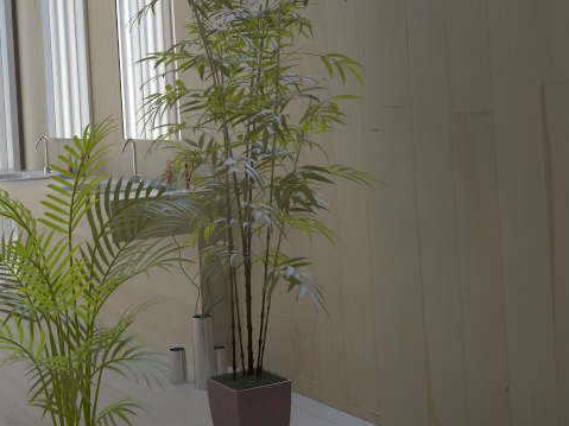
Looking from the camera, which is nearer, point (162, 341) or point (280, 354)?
point (280, 354)

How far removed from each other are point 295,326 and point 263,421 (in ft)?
2.79

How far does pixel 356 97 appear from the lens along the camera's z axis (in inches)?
139

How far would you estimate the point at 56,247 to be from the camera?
2825mm

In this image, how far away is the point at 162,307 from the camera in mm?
4901

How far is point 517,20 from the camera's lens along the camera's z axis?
3.05 m

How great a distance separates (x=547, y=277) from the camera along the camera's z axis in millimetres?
3088

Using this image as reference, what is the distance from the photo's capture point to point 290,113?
160 inches

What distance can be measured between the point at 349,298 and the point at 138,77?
6.19 feet

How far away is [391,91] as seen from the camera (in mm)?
3553

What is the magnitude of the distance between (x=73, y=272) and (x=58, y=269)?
99 mm

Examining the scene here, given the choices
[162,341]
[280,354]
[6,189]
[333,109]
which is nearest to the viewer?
[333,109]

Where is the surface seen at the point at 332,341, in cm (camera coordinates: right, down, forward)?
(17, 47, 401)

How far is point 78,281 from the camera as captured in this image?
295 cm

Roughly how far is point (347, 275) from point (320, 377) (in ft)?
1.52

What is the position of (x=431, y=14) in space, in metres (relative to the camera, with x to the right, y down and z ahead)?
(0.46, -0.63, 3.34)

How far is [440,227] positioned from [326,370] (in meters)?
0.90

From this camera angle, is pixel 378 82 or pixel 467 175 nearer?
pixel 467 175

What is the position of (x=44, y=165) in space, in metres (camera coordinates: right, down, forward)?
(-1.49, -0.29, 6.43)

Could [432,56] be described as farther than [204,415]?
No

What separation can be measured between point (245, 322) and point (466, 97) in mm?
1677

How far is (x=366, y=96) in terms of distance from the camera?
3.67m

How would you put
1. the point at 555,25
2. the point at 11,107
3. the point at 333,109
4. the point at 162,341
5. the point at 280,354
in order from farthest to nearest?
1. the point at 11,107
2. the point at 162,341
3. the point at 280,354
4. the point at 333,109
5. the point at 555,25
